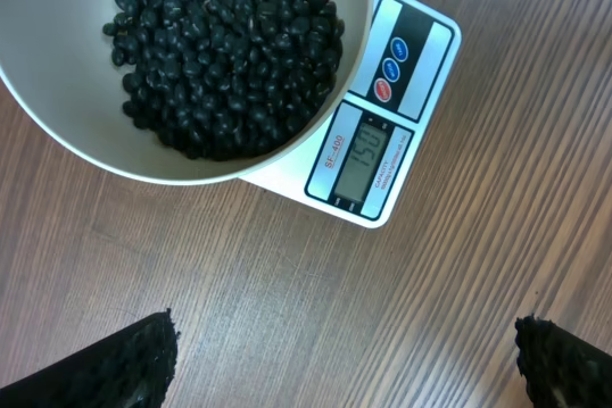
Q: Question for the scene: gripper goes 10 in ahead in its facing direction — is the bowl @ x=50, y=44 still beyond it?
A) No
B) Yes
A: A) No
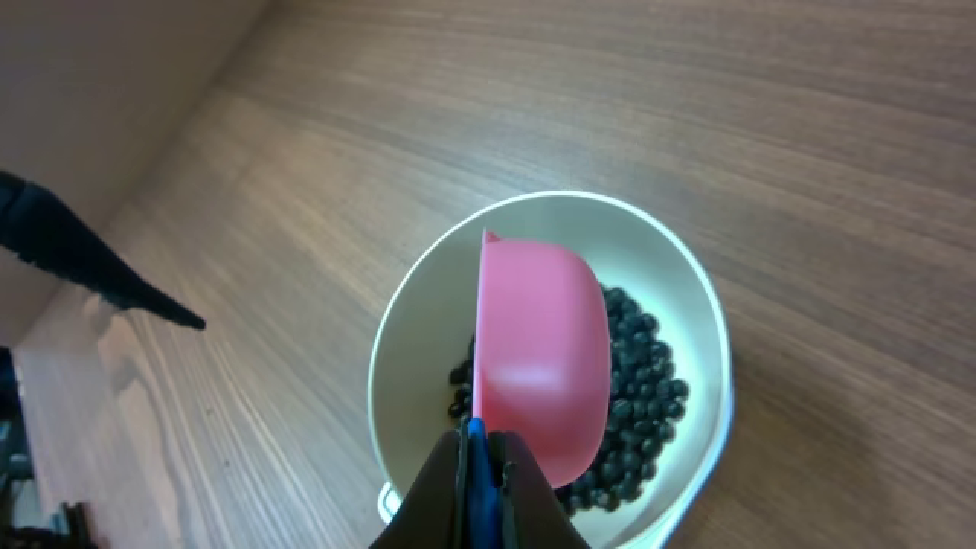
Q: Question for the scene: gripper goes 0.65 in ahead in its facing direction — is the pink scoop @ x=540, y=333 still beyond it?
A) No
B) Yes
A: B) Yes
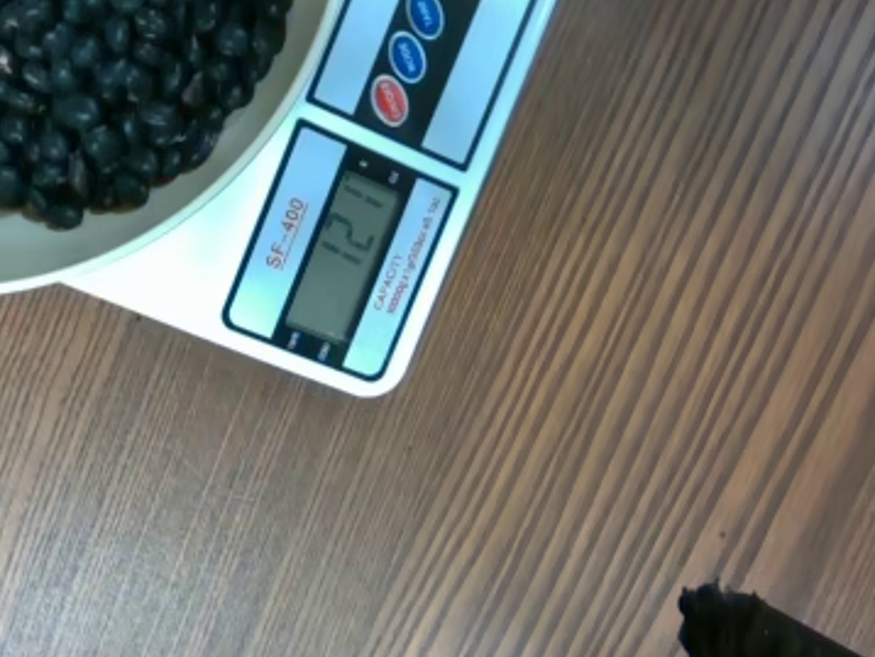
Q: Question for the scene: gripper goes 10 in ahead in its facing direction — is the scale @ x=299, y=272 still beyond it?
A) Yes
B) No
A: B) No
